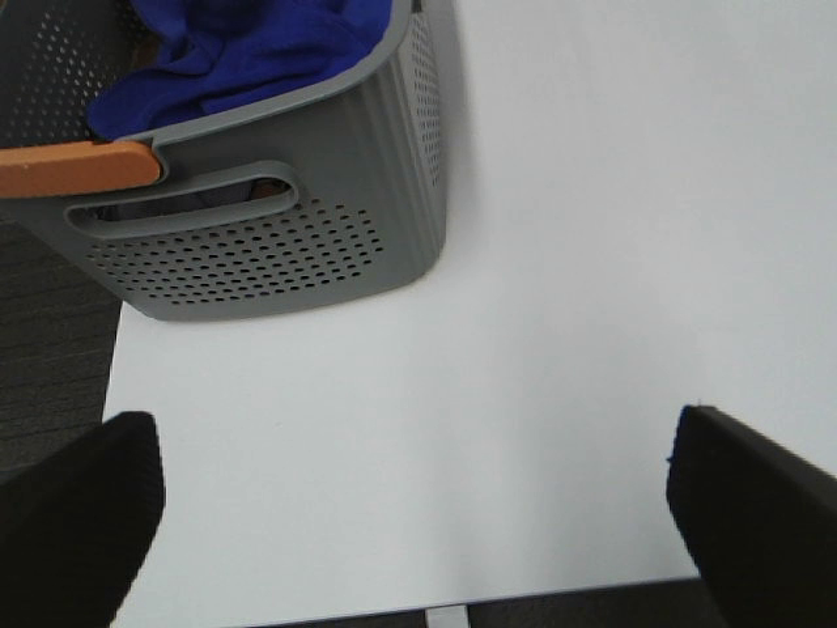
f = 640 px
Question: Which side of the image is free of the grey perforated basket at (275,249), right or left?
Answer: right

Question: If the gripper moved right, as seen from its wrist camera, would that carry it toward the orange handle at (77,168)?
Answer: no

